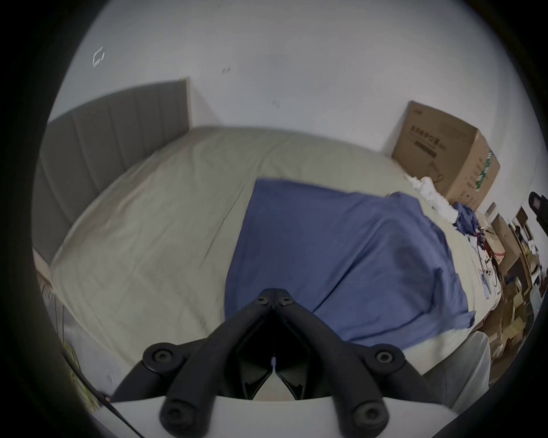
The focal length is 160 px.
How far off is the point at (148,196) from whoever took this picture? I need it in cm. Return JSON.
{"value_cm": 35.8}
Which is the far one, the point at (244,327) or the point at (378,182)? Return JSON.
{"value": "point at (378,182)"}
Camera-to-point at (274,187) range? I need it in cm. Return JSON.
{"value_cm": 42.9}
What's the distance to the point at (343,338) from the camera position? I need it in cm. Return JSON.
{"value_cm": 18.1}
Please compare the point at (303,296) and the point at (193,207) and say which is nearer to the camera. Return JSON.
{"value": "point at (303,296)"}
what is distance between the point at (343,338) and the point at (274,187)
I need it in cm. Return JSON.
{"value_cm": 37.4}
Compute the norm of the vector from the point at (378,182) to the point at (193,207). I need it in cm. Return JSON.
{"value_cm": 66.1}
